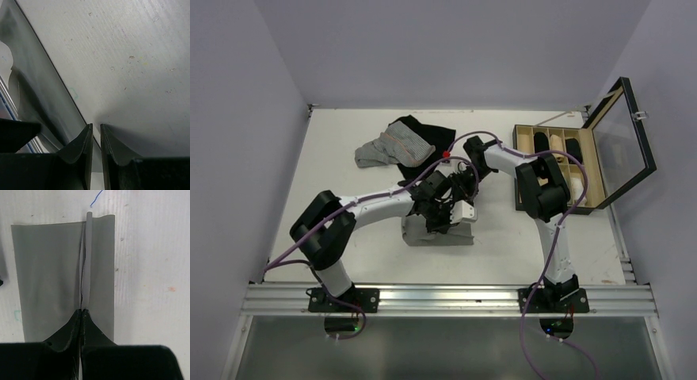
Straight-line distance, the underwear at <49, 269> to the surface at <168, 318>?
A. 3 inches B. 6 inches C. 29 inches D. 13 inches
B.

For this image, determine the depth of the surface at <71, 322>.
A. 1 inch B. 2 inches C. 4 inches D. 3 inches
C.

distance camera the underwear at <49, 269>
A. 9 inches B. 13 inches C. 6 inches
C.

how far between the surface at <168, 262> and the surface at <4, 337>
A. 8 inches B. 4 inches
A.

Taking 20 inches as the threshold, is the surface at <168, 262> beyond it from the camera?
A. No B. Yes
A.

10 inches — is the surface at <142, 320> closer than that to the camera?
A. No B. Yes
B.

Estimate the camera's range to the surface at <168, 318>.
A. 8 inches B. 35 inches C. 16 inches D. 75 inches
A.

